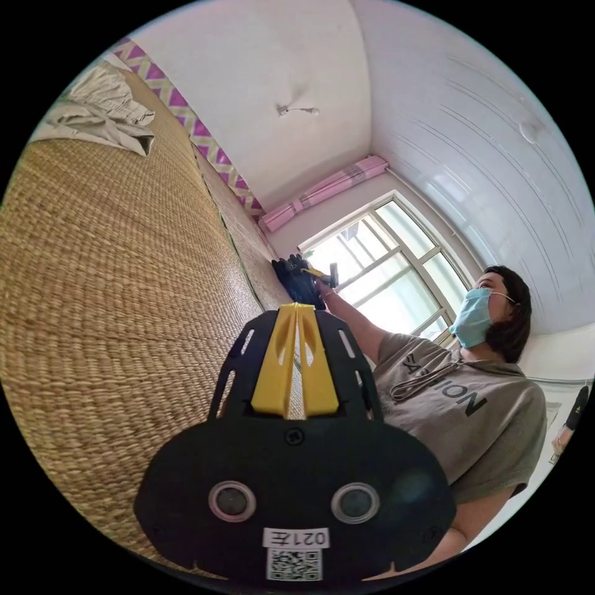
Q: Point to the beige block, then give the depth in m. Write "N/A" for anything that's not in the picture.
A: N/A
